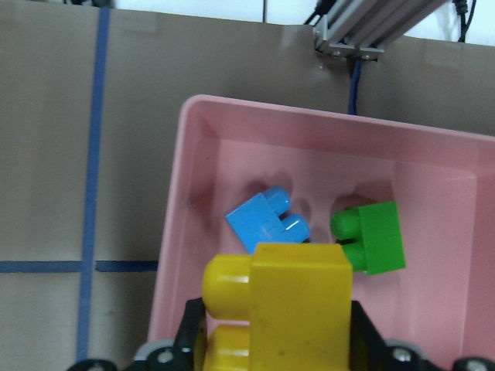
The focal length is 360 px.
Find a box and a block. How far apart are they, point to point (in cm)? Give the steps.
Box: pixel (336, 161), depth ≈ 36.2 cm
Block: pixel (366, 231), depth ≈ 32.9 cm
Difference across the image ≈ 6.9 cm
Depth difference = 36.2 − 32.9 = 3.3 cm
Total distance = √(difference across the image² + depth difference²) = √(6.9² + 3.3²) = 7.6 cm
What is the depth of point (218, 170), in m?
0.343
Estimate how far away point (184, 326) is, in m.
0.130
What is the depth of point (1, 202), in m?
0.318
